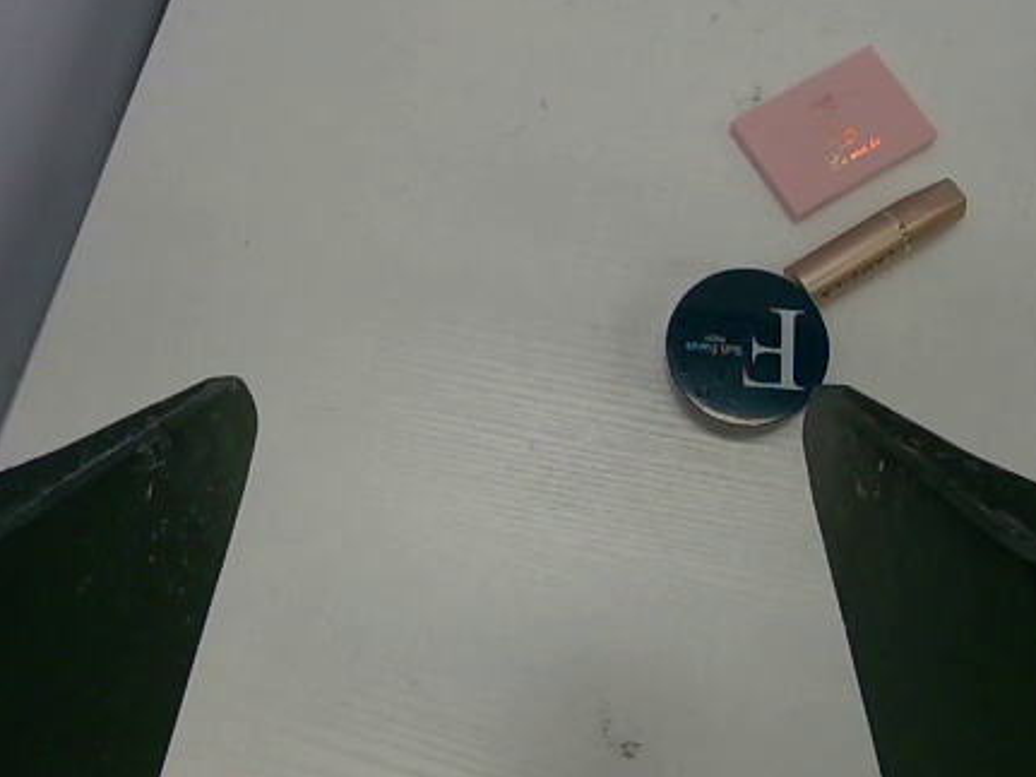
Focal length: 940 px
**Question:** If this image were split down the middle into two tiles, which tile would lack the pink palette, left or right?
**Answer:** left

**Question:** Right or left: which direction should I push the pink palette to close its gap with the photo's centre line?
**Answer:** left

